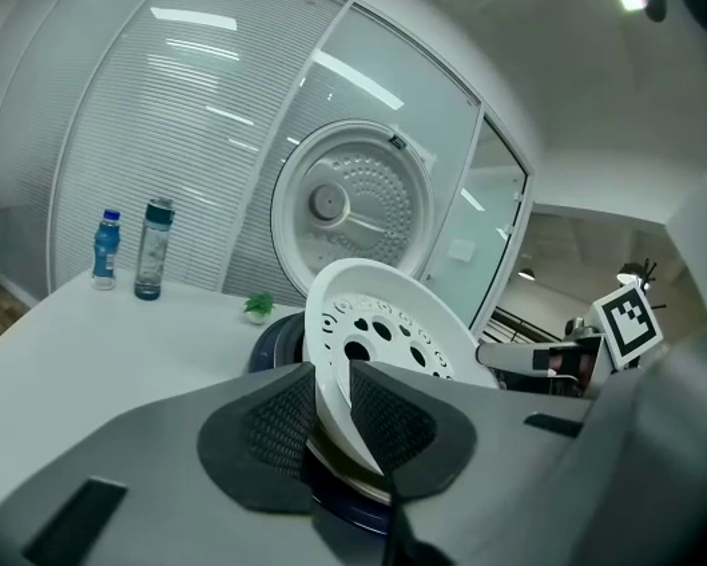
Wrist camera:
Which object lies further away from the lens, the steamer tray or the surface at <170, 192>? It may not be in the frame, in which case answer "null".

the surface at <170, 192>

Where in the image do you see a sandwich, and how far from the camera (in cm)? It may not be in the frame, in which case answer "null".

null

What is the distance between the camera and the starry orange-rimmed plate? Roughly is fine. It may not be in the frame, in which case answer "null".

null

